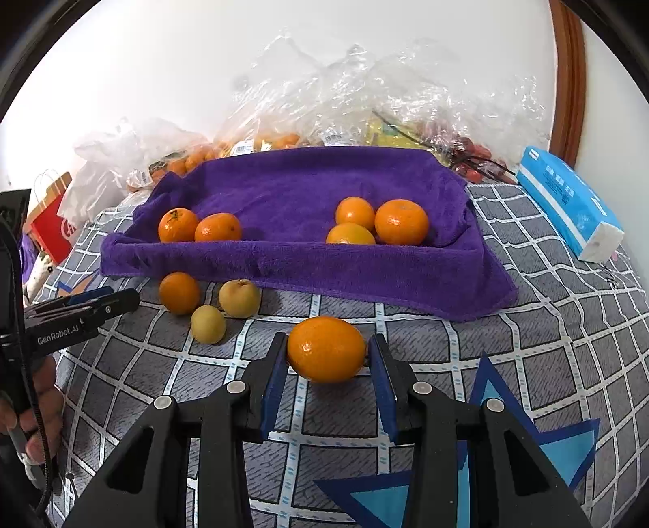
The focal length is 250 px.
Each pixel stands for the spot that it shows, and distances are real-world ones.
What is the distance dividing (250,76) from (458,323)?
45.0 centimetres

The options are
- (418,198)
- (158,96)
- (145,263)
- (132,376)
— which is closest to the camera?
(132,376)

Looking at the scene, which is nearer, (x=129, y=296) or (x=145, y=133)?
(x=129, y=296)

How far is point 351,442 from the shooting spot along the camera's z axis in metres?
0.10

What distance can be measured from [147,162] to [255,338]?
40.5cm

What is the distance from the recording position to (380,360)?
9.5 centimetres

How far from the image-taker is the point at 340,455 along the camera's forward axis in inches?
3.78

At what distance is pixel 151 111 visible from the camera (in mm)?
377

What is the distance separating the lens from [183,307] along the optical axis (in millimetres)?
157

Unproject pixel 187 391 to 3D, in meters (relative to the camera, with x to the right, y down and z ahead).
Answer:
(-0.086, 0.069, 0.121)

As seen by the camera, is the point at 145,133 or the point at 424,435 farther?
the point at 145,133

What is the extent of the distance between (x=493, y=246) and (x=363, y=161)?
189mm

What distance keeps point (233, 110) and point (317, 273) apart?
38.1cm

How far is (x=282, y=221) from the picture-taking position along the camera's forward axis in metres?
0.23

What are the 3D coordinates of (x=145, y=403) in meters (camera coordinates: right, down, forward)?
(-0.116, 0.081, 0.111)

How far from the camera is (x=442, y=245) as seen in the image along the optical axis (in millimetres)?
180

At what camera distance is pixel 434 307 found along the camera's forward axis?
0.15 meters

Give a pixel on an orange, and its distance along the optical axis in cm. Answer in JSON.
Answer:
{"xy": [327, 349], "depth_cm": 10.1}
